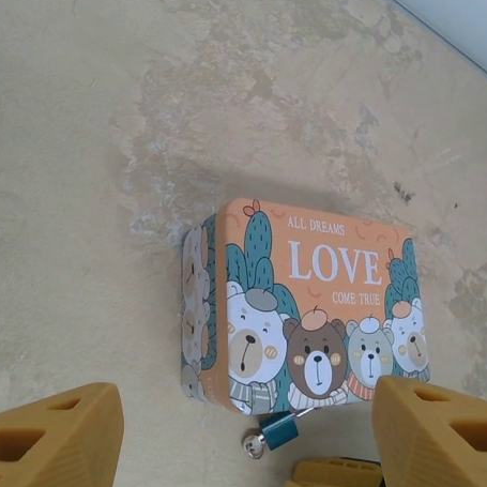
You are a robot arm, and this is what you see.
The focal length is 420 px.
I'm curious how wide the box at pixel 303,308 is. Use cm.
12.8
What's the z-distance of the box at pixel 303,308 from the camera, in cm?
26.8
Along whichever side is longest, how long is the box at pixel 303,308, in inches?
7.2
